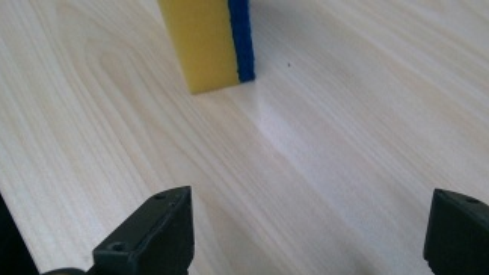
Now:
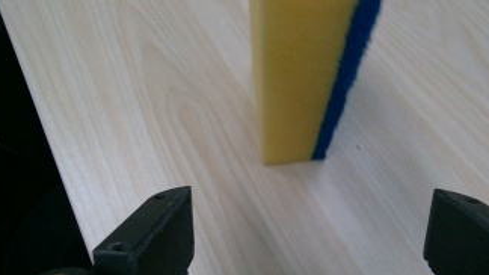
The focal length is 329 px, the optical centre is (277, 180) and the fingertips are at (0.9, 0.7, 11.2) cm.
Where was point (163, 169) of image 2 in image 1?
[88, 118]
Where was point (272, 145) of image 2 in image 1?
[194, 75]
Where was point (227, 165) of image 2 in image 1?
[153, 100]
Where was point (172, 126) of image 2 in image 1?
[94, 74]
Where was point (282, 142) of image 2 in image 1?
[204, 71]
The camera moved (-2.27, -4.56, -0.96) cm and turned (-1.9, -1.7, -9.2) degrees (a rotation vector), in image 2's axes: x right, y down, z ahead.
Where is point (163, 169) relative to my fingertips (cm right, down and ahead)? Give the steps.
Match in image 1: (88, 118)
Lens distortion: small
Corrected for the turn = (88, 118) rotated by (1.9, 1.7, 9.2) degrees = (112, 79)
Disparity in y = 79 - 169 = -90 px
Pixels from centre = 79 - 180 = -101 px
Depth = (focal length × move down - pixels from centre × move ahead) / disparity = (329 × (-4.56) - (-101) × (-0.96)) / (-90) = (-1500.24 - 96.96) / (-90) = -1597.2 / (-90) = 17.7 cm
Right of the camera = (x - centre x) × depth / focal length = (163 - 277) × 17.7 / 329 = -6.1 cm
Down from the camera = (y - centre y) × depth / focal length = (169 - 180) × 17.7 / 329 = -0.6 cm
Offset = (right, down, depth) - fingertips = (-6.1, -0.6, 17.7) - (0.9, 0.7, 11.2) = (-7.0, -1.3, 6.5) cm
Between the fingers? no
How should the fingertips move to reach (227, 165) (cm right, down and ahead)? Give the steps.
Match in image 1: (153, 100)
Lens distortion: small
Corrected for the turn = (153, 100) rotated by (1.9, 1.7, 9.2) degrees = (178, 71)
Disparity in y = 71 - 165 = -94 px
Pixels from centre = 71 - 180 = -109 px
Depth = (focal length × move down - pixels from centre × move ahead) / disparity = (329 × (-4.56) - (-109) × (-0.96)) / (-94) = (-1500.24 - 104.64) / (-94) = -1604.88 / (-94) = 17.1 cm
Right of the camera = (x - centre x) × depth / focal length = (227 - 277) × 17.1 / 329 = -2.6 cm
Down from the camera = (y - centre y) × depth / focal length = (165 - 180) × 17.1 / 329 = -0.8 cm
Offset = (right, down, depth) - fingertips = (-2.6, -0.8, 17.1) - (0.9, 0.7, 11.2) = (-3.5, -1.5, 5.9) cm
Between the fingers? no
